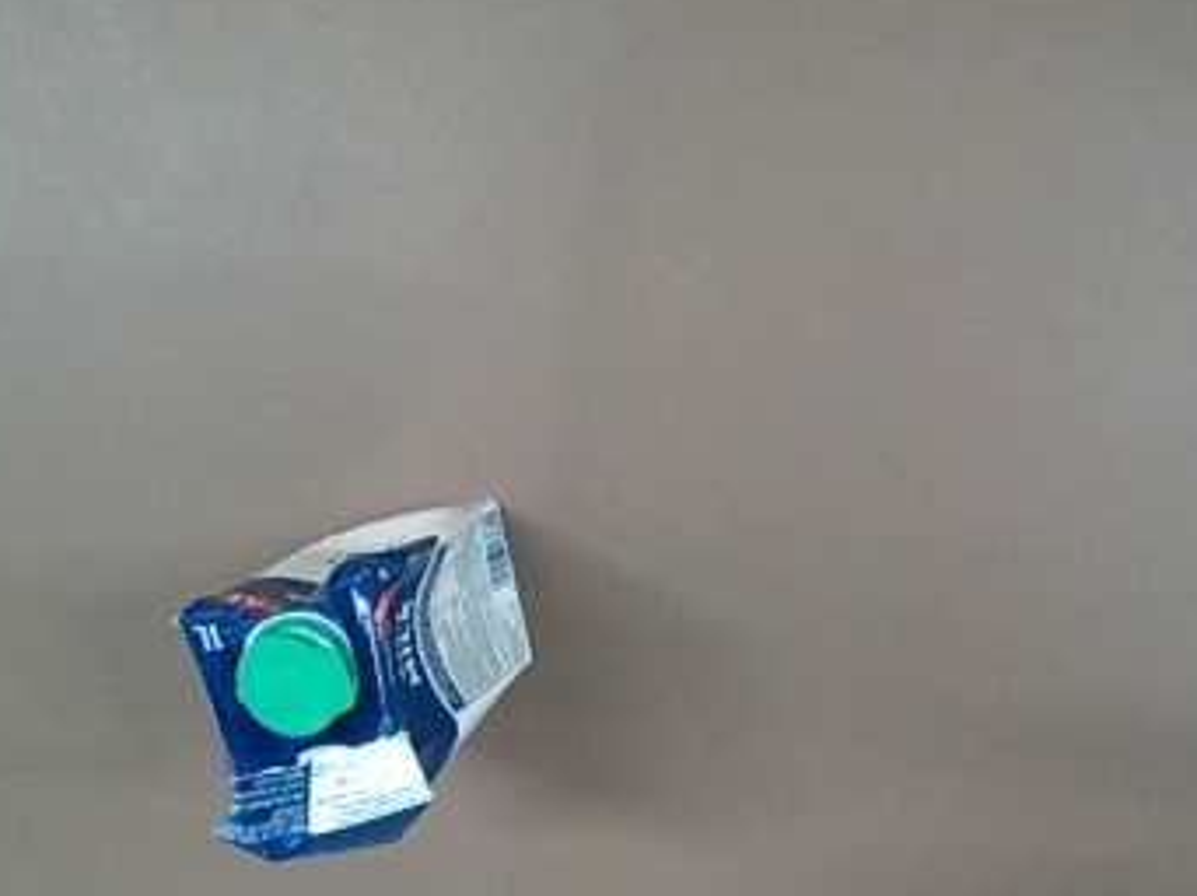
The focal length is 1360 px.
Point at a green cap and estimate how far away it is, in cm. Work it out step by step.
Pixel: (299, 659)
Edge pixels: (236, 675), (358, 675)
Size in the image = 358 - 236 = 122 px
Actual size ≈ 3.5 cm
Depth = focal length * actual size / size in the image = 1360 * 3.5 / 122 = 39.0 cm
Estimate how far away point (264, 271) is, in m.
0.55
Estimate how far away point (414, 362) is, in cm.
55.5
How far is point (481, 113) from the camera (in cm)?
54.3
